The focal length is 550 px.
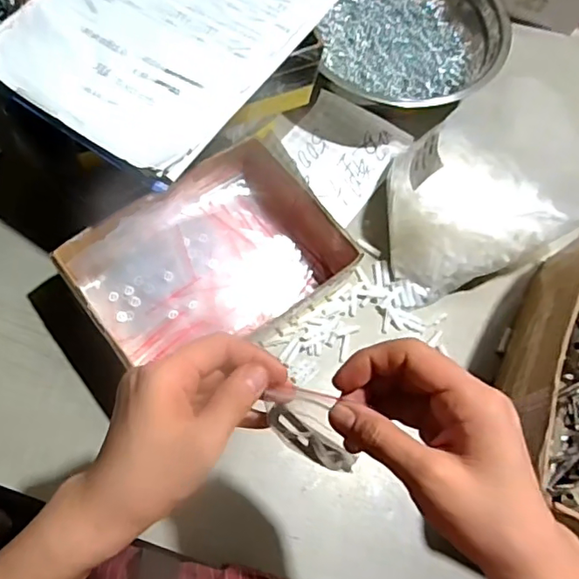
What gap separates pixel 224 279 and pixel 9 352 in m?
0.235

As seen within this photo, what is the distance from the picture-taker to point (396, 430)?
0.981 feet

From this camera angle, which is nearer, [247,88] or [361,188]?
[247,88]

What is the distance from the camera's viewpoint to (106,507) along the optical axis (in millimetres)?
268

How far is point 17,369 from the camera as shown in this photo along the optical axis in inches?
20.19

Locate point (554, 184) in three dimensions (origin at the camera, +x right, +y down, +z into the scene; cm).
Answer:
(26.5, -10.4, 64.8)

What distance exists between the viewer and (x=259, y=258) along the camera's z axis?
0.573 metres

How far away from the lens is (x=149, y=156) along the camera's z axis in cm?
44.6

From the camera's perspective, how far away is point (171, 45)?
50.0 centimetres

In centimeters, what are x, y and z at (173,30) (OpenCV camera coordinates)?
(-11.2, -23.1, 50.6)

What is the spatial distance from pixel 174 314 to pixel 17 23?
29.9cm

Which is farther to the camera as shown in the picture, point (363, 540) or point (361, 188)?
point (361, 188)

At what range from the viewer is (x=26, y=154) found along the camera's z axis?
1.948 feet

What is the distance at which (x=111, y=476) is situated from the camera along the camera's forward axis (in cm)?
27.2

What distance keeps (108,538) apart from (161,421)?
0.226 ft

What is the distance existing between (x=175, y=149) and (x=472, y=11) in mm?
440

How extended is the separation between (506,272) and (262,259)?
0.924 feet

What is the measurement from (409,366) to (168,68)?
34.6cm

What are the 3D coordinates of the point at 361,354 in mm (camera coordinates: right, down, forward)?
(37, 39, 323)

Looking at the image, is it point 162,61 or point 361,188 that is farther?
point 361,188

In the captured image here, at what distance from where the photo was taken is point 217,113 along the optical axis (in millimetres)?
476
